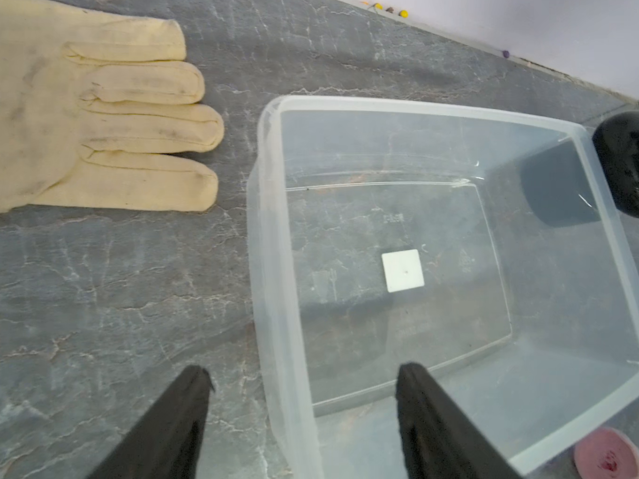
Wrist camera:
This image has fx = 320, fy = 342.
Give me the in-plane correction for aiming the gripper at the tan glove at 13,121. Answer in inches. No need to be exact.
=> left 6 in / up 2 in
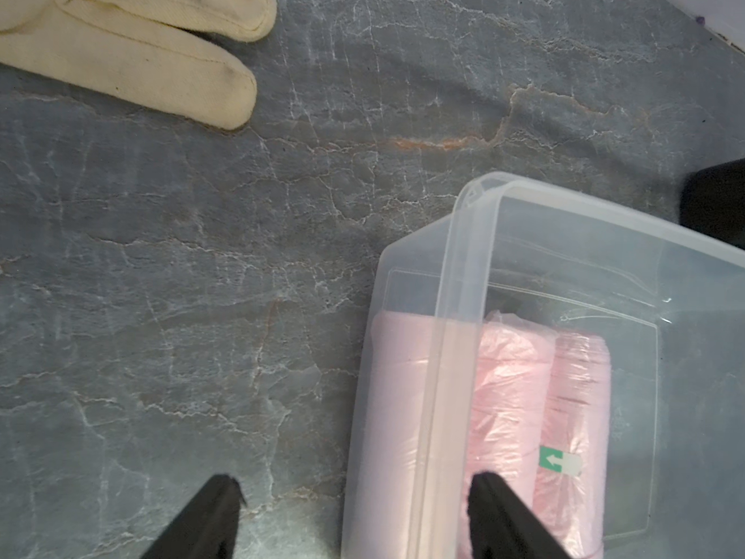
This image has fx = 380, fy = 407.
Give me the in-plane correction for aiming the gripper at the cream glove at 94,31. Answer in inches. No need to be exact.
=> left 4 in / up 4 in
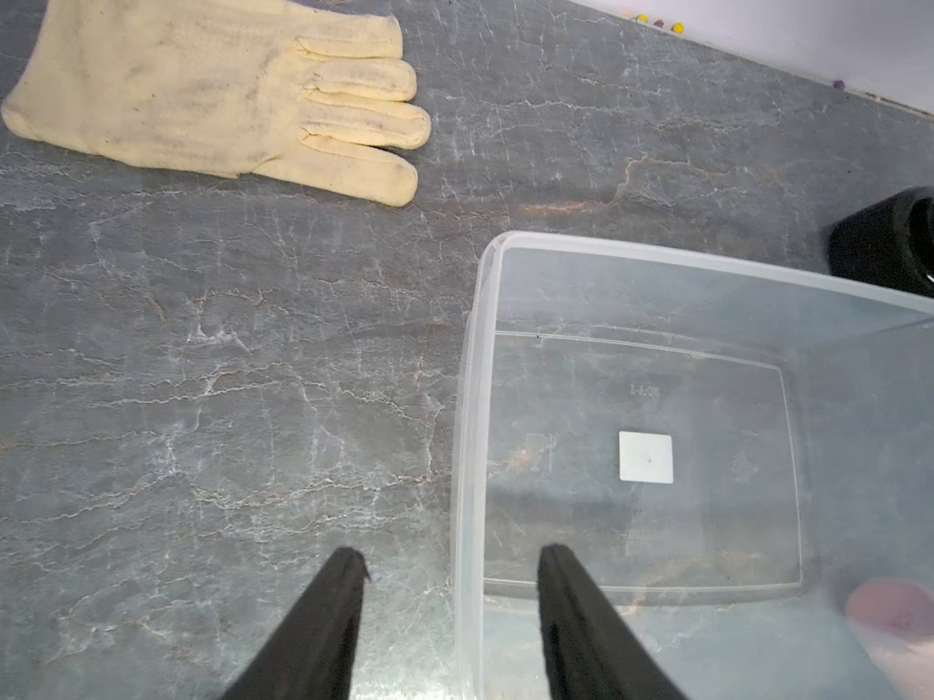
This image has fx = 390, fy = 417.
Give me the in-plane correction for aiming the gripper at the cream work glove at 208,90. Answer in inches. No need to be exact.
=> left 6 in / up 4 in
